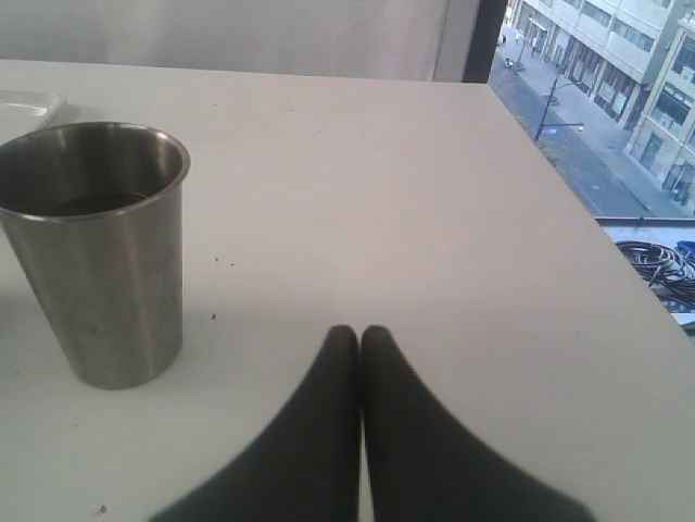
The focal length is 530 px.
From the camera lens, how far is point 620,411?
31.4 cm

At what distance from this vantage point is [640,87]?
1.97 metres

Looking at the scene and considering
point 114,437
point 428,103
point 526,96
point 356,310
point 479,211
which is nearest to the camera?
point 114,437

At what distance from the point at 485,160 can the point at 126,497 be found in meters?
0.45

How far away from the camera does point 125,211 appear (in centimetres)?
23.0

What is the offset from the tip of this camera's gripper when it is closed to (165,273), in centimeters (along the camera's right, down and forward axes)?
(-9.4, -1.6, 15.5)

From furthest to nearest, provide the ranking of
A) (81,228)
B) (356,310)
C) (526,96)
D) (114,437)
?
(526,96)
(356,310)
(114,437)
(81,228)

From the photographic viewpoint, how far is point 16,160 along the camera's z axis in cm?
26.5

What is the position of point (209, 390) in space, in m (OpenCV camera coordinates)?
(-0.078, 0.086, 0.305)

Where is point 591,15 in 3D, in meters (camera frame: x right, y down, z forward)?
(0.960, -0.873, 2.118)

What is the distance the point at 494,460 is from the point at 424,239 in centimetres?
37.6

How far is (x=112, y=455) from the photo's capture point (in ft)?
0.89

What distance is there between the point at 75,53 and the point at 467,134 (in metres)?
0.58

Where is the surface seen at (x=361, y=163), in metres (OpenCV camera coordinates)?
(0.015, -0.075, 0.537)

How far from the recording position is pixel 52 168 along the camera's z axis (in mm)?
281

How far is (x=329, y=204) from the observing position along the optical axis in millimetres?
472

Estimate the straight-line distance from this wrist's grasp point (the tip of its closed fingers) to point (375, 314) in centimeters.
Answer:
24.5

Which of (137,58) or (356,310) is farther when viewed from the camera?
(137,58)

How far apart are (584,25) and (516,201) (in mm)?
1990

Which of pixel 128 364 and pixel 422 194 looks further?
pixel 422 194

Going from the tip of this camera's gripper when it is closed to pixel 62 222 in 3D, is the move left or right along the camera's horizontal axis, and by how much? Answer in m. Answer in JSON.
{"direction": "left", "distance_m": 0.118}

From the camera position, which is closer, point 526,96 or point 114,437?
point 114,437

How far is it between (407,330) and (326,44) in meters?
0.60

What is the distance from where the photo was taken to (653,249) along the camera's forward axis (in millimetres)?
1299

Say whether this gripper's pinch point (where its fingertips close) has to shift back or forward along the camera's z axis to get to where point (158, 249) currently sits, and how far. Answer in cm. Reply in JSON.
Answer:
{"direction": "forward", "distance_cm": 13.9}

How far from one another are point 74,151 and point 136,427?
149 millimetres

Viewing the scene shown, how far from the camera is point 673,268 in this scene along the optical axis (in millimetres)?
1239
